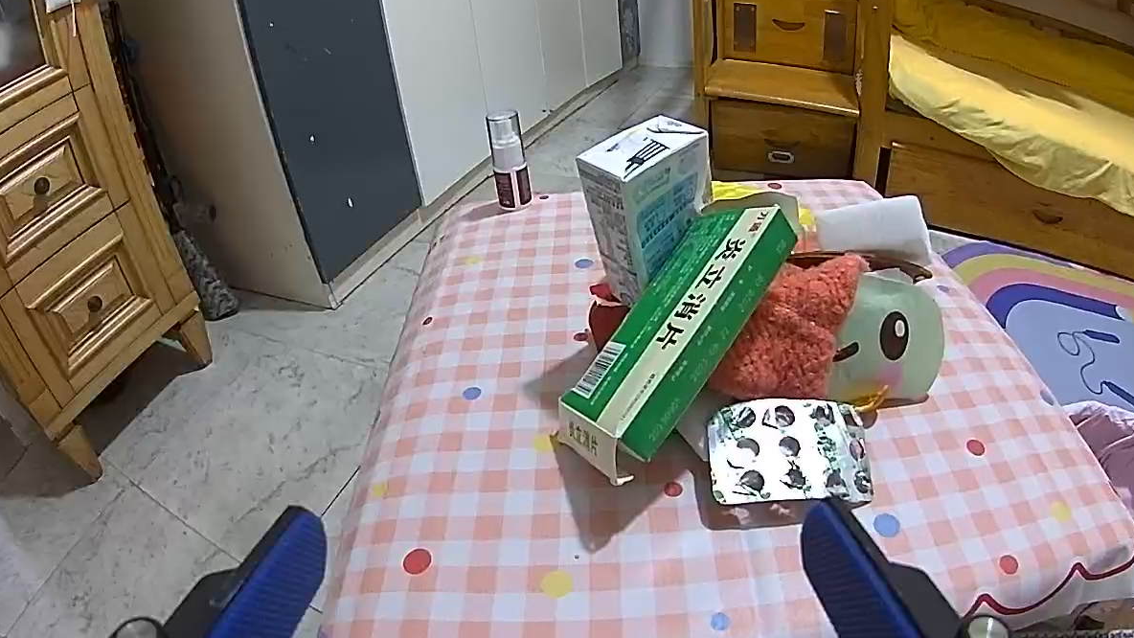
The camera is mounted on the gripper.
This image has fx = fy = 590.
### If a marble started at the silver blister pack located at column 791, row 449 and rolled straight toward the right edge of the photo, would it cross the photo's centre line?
no

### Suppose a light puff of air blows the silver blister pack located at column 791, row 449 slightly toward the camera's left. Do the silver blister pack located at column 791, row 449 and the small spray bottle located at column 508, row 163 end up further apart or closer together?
closer together

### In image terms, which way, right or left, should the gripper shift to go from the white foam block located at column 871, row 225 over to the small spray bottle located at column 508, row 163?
left

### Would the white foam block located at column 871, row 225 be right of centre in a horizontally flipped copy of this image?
no

